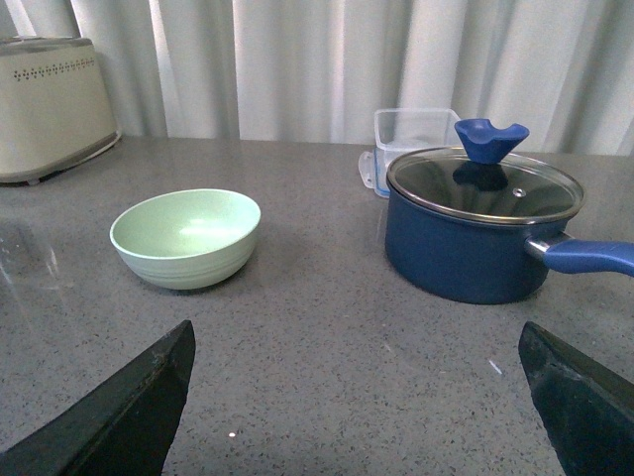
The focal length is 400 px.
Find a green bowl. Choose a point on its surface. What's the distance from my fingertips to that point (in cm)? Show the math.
Where the fingertips would meet: at (348, 331), depth ≈ 10.0 cm
Green bowl: at (188, 238), depth ≈ 42.4 cm
Ahead = object depth − fingertip depth = 42.4 − 10.0 = 32.4 cm
Right of the fingertips ≈ -14.6 cm
Down from the fingertips ≈ -2.7 cm
Distance = √(ahead² + right² + down²) = √(32.4² + (-14.6)² + (-2.7)²) = 35.6 cm
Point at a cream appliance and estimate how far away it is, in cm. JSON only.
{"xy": [57, 123], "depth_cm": 61.3}
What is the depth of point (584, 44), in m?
0.64
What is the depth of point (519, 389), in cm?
27.2
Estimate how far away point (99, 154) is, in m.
0.71
